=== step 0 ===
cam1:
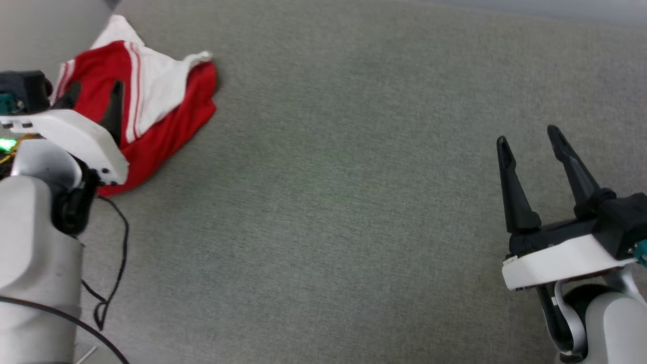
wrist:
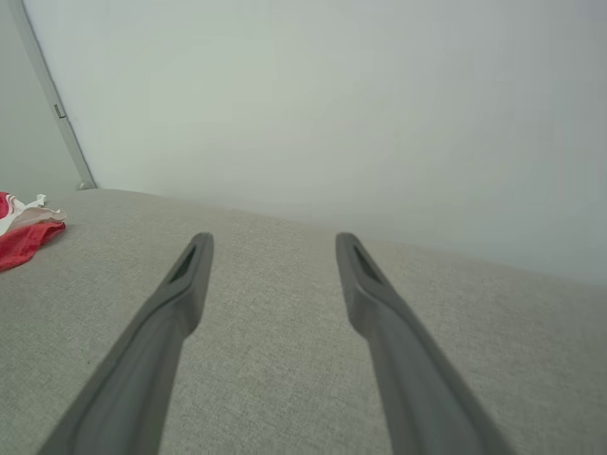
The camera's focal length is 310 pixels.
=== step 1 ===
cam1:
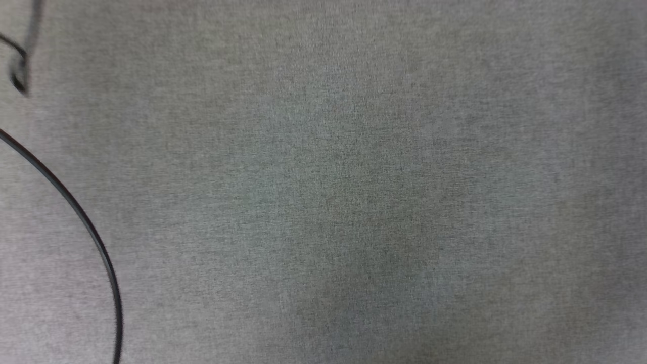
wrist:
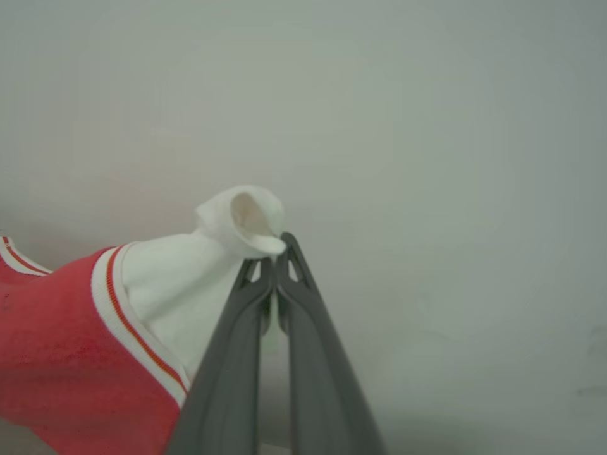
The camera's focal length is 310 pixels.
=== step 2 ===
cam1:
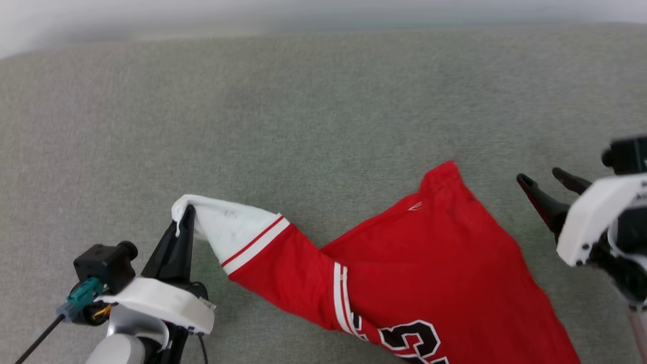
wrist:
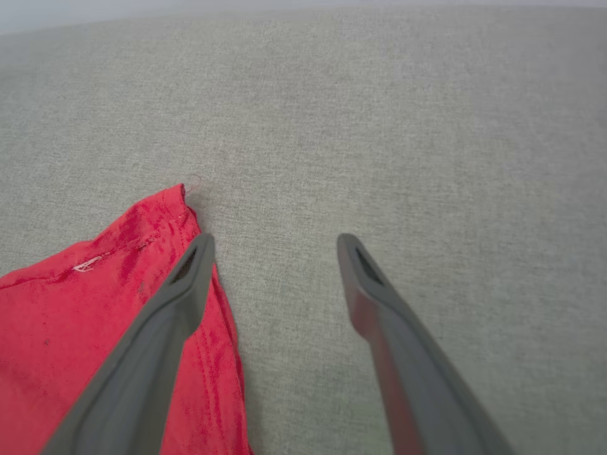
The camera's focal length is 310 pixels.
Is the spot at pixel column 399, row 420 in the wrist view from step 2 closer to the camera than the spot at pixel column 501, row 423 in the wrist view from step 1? Yep.
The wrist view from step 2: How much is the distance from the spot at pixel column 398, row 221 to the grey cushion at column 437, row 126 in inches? 3.0
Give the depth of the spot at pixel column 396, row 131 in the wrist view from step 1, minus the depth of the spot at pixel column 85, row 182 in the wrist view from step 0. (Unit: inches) -23.5
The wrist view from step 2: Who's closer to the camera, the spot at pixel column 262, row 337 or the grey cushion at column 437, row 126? spot at pixel column 262, row 337
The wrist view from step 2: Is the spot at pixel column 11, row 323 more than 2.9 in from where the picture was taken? Yep.
